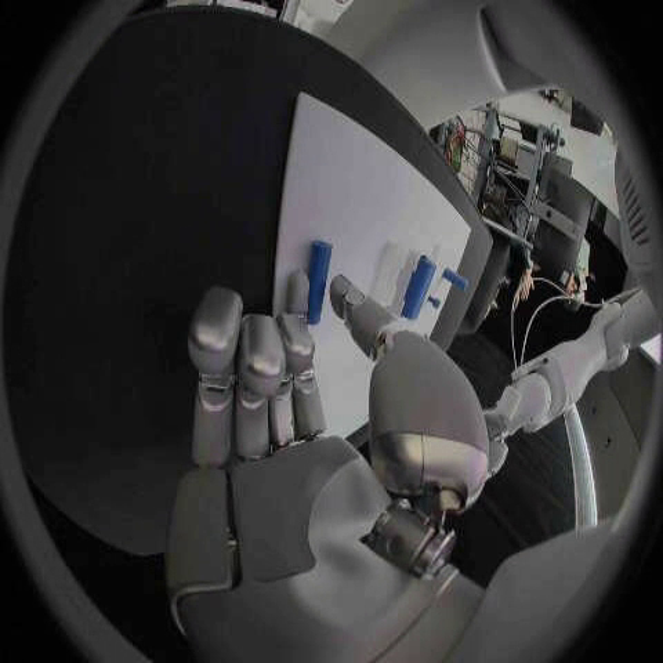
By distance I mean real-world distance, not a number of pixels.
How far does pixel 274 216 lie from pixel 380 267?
0.369ft

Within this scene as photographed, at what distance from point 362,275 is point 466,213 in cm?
25.6

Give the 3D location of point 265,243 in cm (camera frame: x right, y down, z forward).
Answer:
(-3.9, -4.5, 11.0)

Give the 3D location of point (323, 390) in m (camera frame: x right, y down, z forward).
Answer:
(-0.003, 0.058, 0.219)

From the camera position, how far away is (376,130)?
104 millimetres

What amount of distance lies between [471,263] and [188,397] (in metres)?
0.591

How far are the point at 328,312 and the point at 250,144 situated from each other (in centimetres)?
12.1

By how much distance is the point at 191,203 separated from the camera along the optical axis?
0.075 m

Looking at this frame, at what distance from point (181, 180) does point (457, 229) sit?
1.162ft

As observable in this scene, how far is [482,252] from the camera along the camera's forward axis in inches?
16.72

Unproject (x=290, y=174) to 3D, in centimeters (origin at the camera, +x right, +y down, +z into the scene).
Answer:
(-2.1, -7.3, 9.3)

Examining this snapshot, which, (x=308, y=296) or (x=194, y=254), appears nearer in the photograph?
(x=194, y=254)

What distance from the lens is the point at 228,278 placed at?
0.107m

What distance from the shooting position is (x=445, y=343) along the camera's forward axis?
23.19 inches

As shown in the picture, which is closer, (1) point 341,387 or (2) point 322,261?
(2) point 322,261

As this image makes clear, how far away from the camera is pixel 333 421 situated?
0.933 ft

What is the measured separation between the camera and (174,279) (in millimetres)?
87

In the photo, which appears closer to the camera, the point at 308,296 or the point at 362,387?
the point at 308,296

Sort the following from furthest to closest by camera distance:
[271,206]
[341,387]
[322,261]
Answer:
[341,387] > [322,261] > [271,206]

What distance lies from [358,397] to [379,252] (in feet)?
0.634

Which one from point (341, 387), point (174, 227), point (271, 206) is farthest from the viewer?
point (341, 387)

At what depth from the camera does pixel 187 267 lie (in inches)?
3.49

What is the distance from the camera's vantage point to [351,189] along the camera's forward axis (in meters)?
0.119
